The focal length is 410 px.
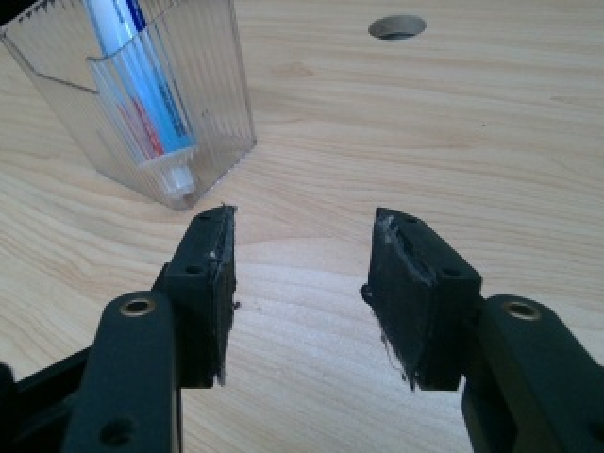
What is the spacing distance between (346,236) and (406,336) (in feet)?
0.455

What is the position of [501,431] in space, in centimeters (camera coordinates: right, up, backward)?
(3.2, -3.3, -6.8)

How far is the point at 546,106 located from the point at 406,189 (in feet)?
0.386

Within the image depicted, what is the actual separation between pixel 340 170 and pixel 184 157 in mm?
96

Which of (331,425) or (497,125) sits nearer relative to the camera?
(331,425)

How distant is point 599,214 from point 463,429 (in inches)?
5.28

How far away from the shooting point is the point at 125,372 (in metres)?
0.055

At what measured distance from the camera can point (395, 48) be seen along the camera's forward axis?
0.354 m

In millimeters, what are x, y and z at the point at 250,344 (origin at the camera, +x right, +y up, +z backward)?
(-25, -55, -191)

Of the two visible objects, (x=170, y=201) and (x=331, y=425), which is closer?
(x=331, y=425)

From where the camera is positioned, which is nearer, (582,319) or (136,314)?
(136,314)

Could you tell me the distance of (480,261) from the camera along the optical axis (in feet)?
0.679

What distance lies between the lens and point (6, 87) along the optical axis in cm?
41.1

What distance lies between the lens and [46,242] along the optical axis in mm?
250

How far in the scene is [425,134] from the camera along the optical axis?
0.273 metres

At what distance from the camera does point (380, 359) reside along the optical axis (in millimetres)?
180

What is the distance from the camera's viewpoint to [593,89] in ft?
0.929

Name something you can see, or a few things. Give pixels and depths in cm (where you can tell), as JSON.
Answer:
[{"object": "toothpaste tube", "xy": [144, 89], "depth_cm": 19.1}, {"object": "clear holder", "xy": [191, 142]}]
